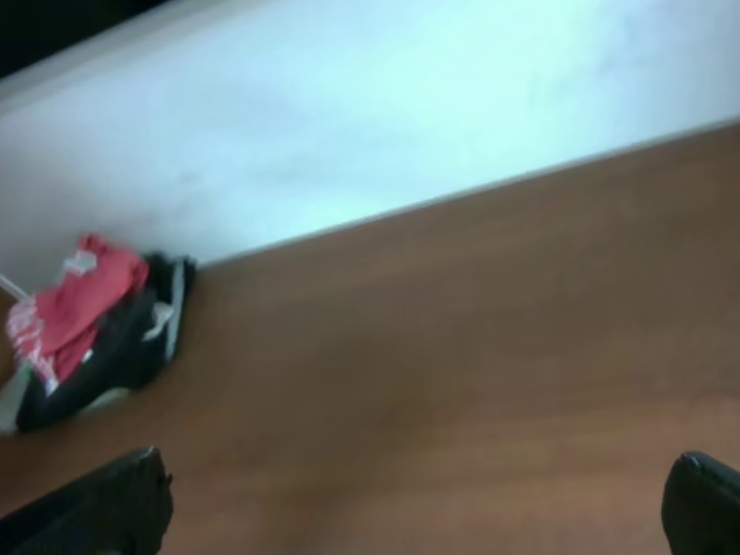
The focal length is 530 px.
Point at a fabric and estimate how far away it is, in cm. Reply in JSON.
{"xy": [51, 324], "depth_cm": 79.3}
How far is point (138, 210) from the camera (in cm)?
90.8
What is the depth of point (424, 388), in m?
0.626
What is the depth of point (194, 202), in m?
0.890
